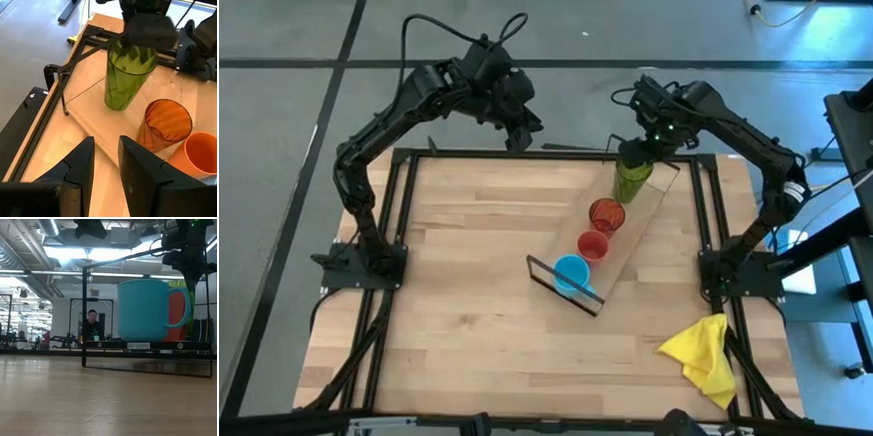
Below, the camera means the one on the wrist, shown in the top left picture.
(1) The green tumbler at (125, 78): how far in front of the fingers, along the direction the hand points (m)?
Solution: 0.269
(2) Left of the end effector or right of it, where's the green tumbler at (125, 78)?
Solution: right
